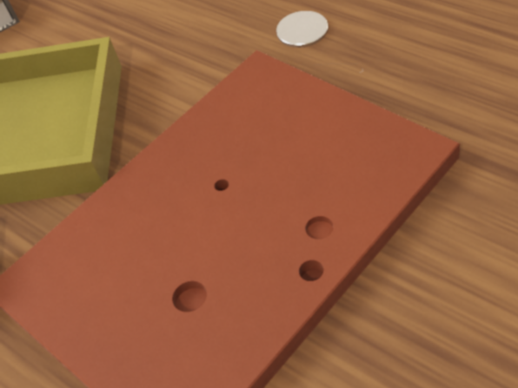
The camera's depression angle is 51 degrees.
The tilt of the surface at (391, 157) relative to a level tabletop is 0 degrees.
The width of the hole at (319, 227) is 0.4 in.
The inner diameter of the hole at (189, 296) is 0.5 in.
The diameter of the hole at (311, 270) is 0.3 in.
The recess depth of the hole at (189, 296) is 0.2 in.
